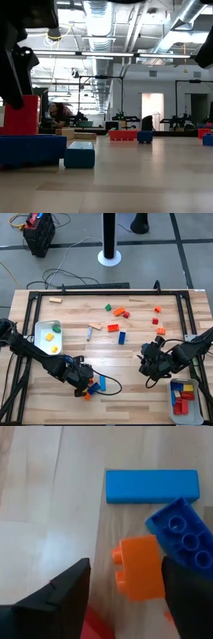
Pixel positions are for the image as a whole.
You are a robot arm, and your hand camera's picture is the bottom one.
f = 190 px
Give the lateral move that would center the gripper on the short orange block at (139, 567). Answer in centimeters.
right by 0.6 centimetres

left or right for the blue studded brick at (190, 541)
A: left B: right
B

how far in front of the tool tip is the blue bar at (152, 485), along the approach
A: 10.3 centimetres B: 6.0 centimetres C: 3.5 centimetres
B

